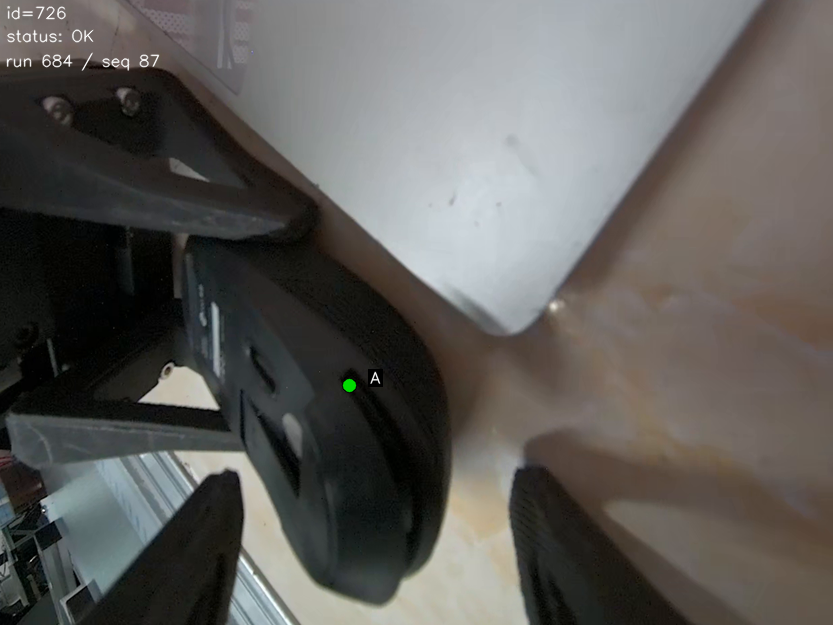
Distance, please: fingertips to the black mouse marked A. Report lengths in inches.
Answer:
approx. 1.2 inches
